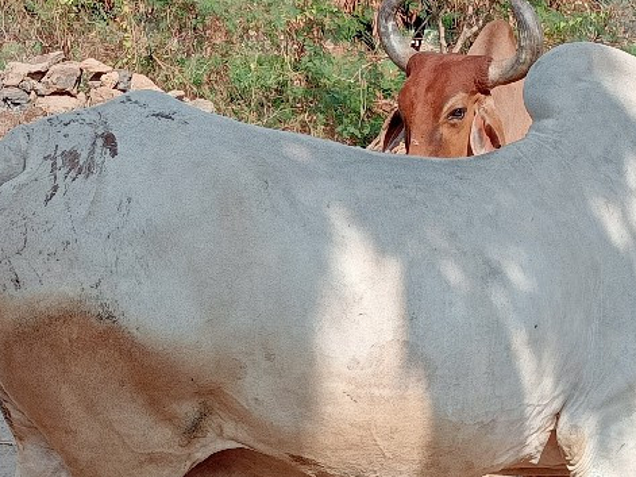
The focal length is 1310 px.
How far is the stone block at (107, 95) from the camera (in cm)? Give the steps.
Edge pixels: (88, 99), (120, 91)
Physical size: about 31.3 cm
Size in the image = sqrt((120 - 88)^2 + (99 - 91)^2) = 33 px
Distance from the camera = focal length * physical size / size in the image = 1310 * 31.3 / 33 = 1242.5 cm
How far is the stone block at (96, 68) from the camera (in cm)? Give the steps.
Edge pixels: (79, 69), (113, 69)
Physical size: about 32.4 cm
Size in the image = 113 - 79 = 34 px
Distance from the camera = focal length * physical size / size in the image = 1310 * 32.4 / 34 = 1248.4 cm
